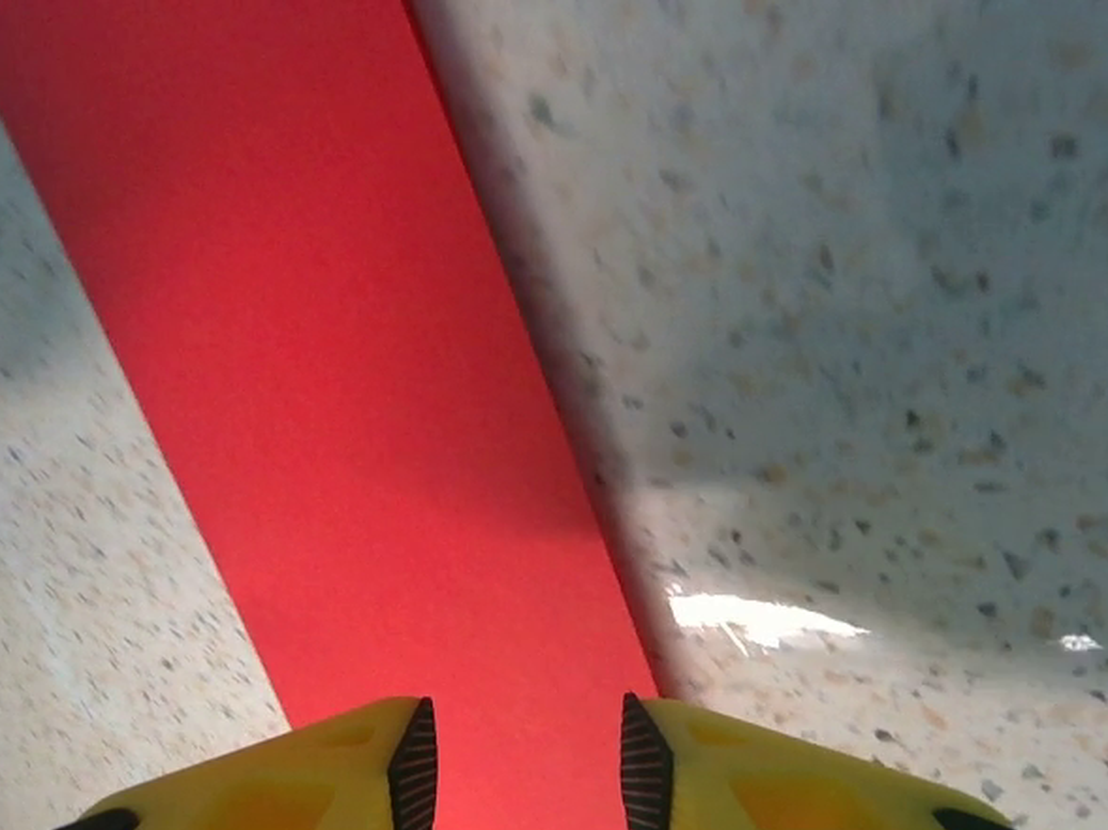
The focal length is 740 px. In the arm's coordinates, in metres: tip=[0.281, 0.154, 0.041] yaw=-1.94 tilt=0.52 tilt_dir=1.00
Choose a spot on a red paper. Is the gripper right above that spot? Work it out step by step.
Red paper: pixel (245, 168)
Going straight down, the gripper lands at: (626, 610)
Error right in the picture: about -0.073 m
Error up in the picture: about 0.068 m
Picture right, in the arm's axes = (cos(yaw), sin(yaw)) = (cos(-1.94), sin(-1.94)) = (-0.361, -0.933)
Picture up, in the arm's axes = (-sin(yaw), cos(yaw)) = (0.933, -0.361)
Move = error right * picture right + error up * picture up = -0.073 * (-0.361, -0.933) + 0.068 * (0.933, -0.361) = (0.090, 0.044) m
Target = tip + move = (0.281, 0.154) + (0.090, 0.044) = (0.371, 0.198) m
Distance to move = sqrt(0.090^2 + 0.044^2) = 0.100 m
Lined up (within 0.02 m)? 0.100 >= 0.02, so no
